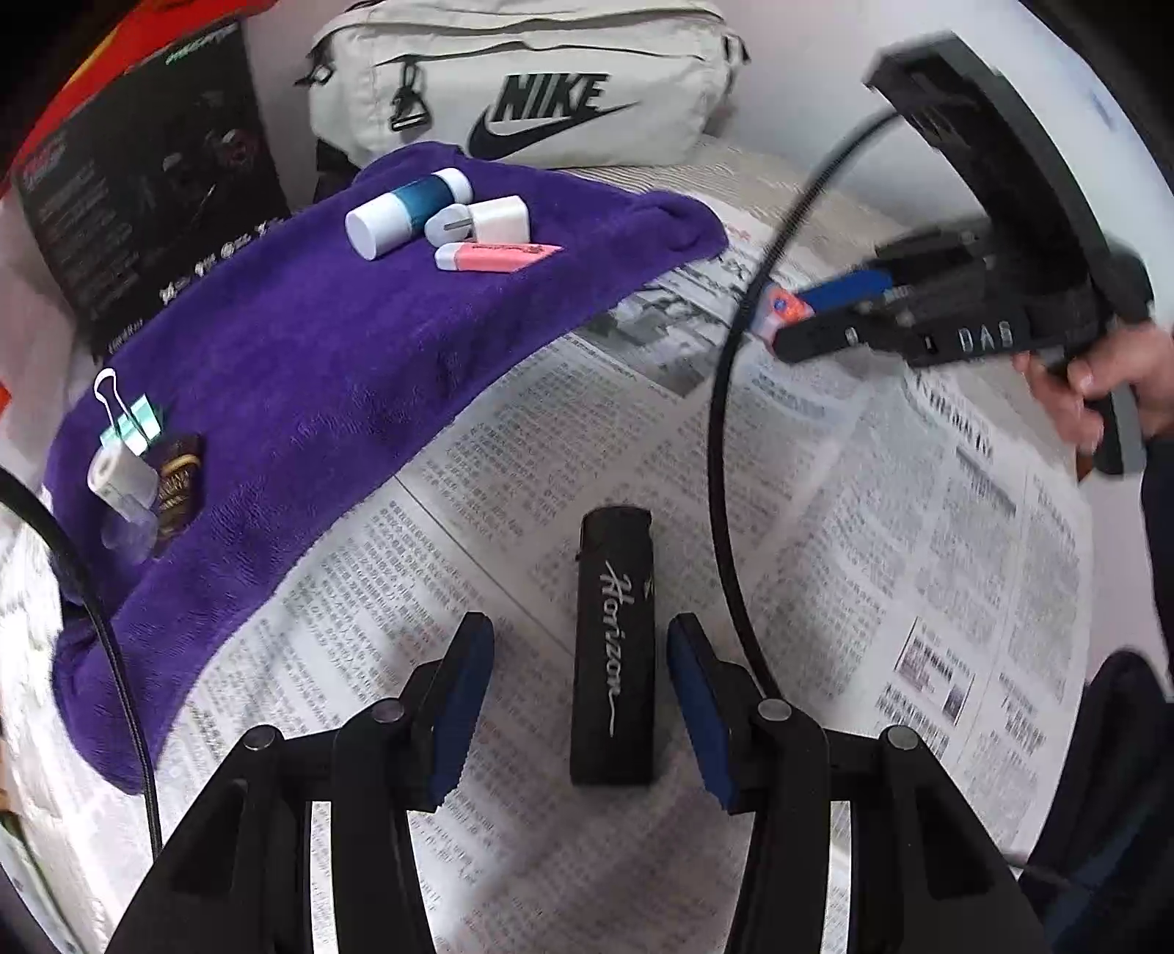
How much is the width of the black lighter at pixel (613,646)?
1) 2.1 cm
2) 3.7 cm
1)
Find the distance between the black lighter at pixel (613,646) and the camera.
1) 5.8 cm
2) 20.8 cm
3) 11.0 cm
3)
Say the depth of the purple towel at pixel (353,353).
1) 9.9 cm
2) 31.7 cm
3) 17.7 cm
3)
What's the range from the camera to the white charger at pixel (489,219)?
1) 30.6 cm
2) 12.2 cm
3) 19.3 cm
3)
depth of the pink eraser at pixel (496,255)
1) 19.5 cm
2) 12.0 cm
1)
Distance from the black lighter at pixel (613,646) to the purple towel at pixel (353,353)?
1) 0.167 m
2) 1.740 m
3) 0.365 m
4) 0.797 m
1)
